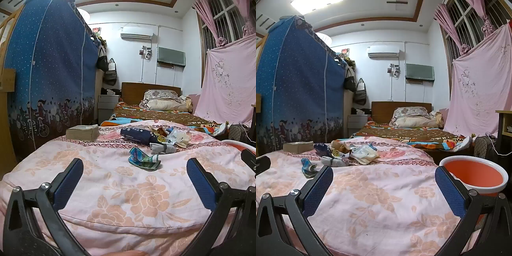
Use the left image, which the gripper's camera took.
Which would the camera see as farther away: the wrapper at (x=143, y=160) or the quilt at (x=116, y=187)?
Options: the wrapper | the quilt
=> the wrapper
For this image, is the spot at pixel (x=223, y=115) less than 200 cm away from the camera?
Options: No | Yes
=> Yes
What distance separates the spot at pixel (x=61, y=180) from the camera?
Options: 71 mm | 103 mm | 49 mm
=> 71 mm
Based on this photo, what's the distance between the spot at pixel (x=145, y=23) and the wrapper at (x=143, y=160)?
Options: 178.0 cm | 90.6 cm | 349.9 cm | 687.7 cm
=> 349.9 cm
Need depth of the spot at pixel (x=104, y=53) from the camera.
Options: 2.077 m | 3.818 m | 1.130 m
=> 2.077 m
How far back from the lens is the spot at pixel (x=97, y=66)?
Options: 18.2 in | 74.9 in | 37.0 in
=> 74.9 in
